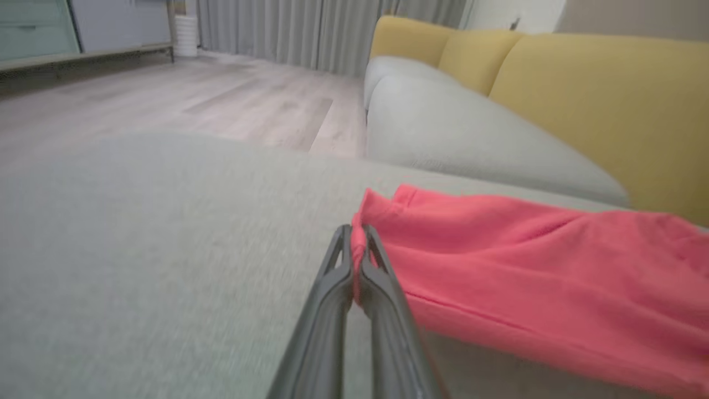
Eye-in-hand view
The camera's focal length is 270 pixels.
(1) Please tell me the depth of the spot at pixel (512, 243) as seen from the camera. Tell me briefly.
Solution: The camera sees the spot at pixel (512, 243) at a depth of 0.211 m.
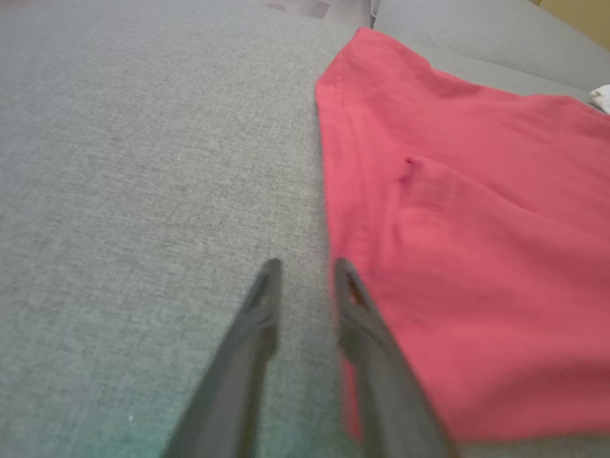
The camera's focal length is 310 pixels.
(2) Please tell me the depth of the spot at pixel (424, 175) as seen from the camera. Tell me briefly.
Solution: The camera sees the spot at pixel (424, 175) at a depth of 0.150 m.
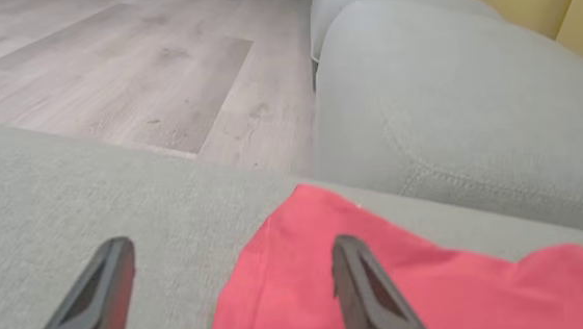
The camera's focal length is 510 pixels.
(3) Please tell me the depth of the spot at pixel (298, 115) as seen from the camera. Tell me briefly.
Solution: The camera sees the spot at pixel (298, 115) at a depth of 1.546 m.
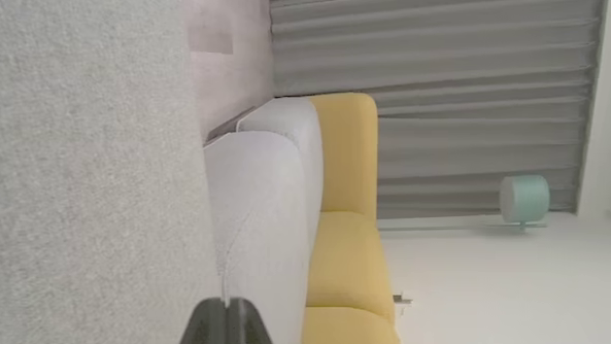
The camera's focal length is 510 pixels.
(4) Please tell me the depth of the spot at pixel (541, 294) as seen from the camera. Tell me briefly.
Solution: The camera sees the spot at pixel (541, 294) at a depth of 2.572 m.
